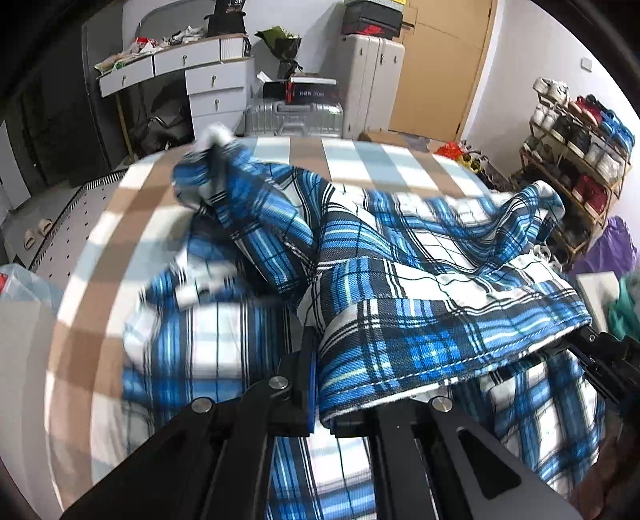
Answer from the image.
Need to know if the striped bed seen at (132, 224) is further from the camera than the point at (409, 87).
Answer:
No.
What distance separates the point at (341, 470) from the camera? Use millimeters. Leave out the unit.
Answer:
127
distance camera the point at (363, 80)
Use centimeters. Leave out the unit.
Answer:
94
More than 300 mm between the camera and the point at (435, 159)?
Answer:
Yes.
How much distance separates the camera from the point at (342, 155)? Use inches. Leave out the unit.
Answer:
15
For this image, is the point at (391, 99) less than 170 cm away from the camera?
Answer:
Yes.
